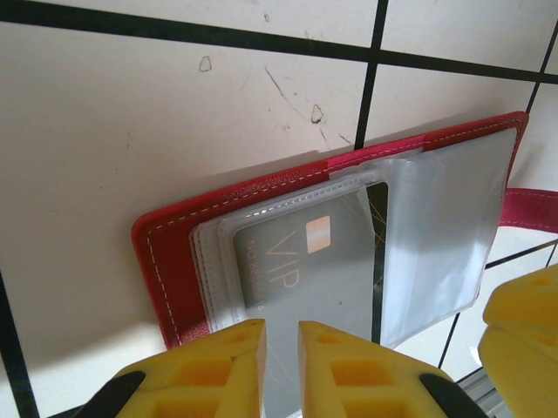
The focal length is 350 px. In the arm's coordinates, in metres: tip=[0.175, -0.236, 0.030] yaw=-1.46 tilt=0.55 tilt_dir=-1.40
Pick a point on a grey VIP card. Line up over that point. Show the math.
Grey VIP card: at (305, 260)
Where the gripper would land: (260, 309)
Error right in the picture ≈ 0.015 m
Error up in the picture ≈ 0.012 m
Picture right, in the arm's axes = (cos(yaw), sin(yaw)) = (cos(-1.46), sin(-1.46)) = (0.111, -0.994)
Picture up, in the arm's axes = (-sin(yaw), cos(yaw)) = (0.994, 0.111)
Move = error right · picture right + error up · picture up = 0.015 · (0.111, -0.994) + 0.012 · (0.994, 0.111) = (0.014, -0.014) m
Goal = tip + move = (0.175, -0.236) + (0.014, -0.014) = (0.189, -0.250) m
Distance to move = √(0.014² + (-0.014)²) = 0.01980 m
Lined up already (within 0.02 m)? 0.01980 < 0.02, so yes
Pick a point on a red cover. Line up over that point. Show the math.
Red cover: at (161, 231)
Where the gripper would land: (260, 309)
Error right in the picture ≈ -0.024 m
Error up in the picture ≈ 0.030 m
Picture right, in the arm's axes = (cos(yaw), sin(yaw)) = (cos(-1.46), sin(-1.46)) = (0.111, -0.994)
Picture up, in the arm's axes = (-sin(yaw), cos(yaw)) = (0.994, 0.111)
Move = error right · picture right + error up · picture up = -0.024 · (0.111, -0.994) + 0.030 · (0.994, 0.111) = (0.027, 0.027) m
Goal = tip + move = (0.175, -0.236) + (0.027, 0.027) = (0.202, -0.209) m
Distance to move = √(0.027² + 0.027²) = 0.038 m
Lined up already (within 0.02 m)? 0.038 ≥ 0.02, so no
